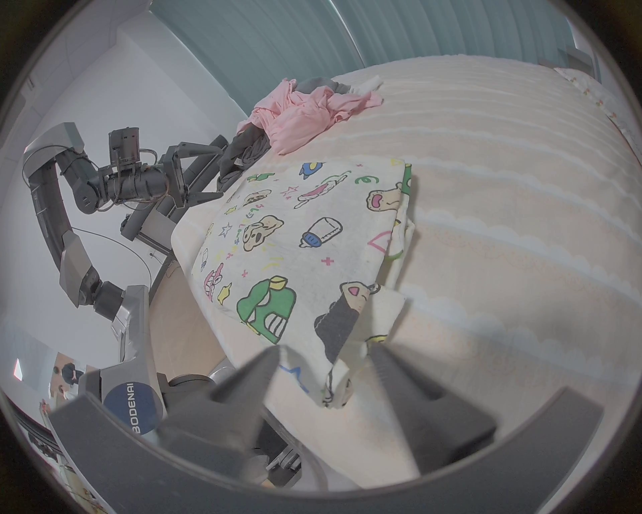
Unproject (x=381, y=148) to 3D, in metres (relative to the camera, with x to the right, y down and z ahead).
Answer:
(0.087, -0.154, 0.214)

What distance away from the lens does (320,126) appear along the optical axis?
0.337 meters

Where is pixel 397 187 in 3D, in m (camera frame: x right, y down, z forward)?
(0.067, -0.062, 0.138)

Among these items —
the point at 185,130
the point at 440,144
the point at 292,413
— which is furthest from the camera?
the point at 185,130

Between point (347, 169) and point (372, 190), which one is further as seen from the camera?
point (347, 169)

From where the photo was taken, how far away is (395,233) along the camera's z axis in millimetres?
127

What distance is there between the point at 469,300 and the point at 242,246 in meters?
0.218

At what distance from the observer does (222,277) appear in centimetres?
18.1

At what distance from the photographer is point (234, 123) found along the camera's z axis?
5.761 feet

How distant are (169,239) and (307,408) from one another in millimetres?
2475

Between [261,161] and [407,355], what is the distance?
542mm

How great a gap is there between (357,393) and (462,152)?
0.263m

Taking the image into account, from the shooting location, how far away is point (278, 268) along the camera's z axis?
15.0cm

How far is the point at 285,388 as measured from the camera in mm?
125

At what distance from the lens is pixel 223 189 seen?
1.546 feet

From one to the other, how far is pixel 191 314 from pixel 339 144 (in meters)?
1.411

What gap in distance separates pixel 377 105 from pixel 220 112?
2.370 m

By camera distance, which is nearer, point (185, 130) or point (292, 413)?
point (292, 413)

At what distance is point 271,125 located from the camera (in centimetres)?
38.1

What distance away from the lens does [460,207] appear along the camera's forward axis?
0.125 metres

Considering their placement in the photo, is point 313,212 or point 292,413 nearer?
point 292,413

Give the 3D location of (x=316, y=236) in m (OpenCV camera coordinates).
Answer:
(-0.004, -0.019, 0.159)

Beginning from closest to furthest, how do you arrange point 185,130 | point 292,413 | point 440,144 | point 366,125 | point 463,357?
point 463,357 < point 292,413 < point 440,144 < point 366,125 < point 185,130
